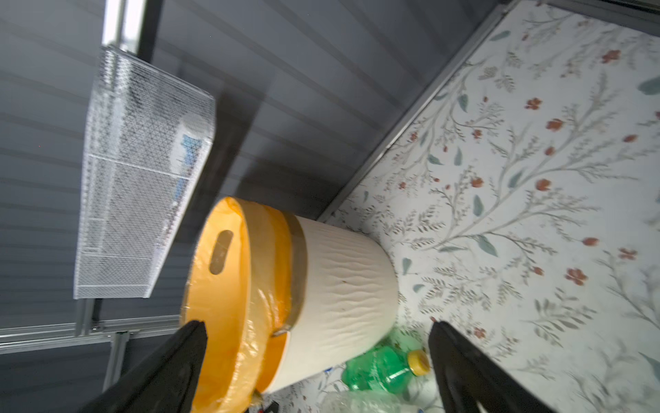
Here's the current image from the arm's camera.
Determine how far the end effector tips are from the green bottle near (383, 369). It measures 344 millimetres.
